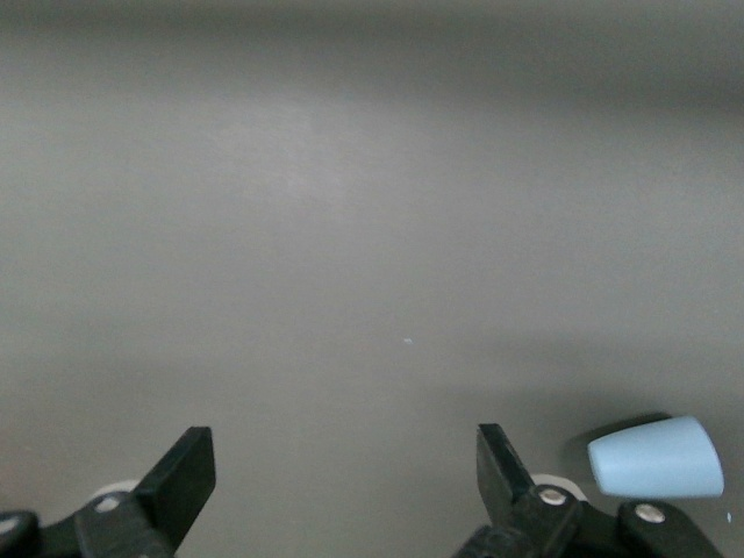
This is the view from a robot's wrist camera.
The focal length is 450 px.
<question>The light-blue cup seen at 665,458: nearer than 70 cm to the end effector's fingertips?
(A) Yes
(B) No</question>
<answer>A</answer>
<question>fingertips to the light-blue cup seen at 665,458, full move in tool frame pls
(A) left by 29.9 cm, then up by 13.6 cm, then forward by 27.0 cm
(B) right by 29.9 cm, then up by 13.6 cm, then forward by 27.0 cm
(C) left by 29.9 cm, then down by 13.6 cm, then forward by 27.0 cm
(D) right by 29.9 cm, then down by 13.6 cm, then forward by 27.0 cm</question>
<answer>D</answer>
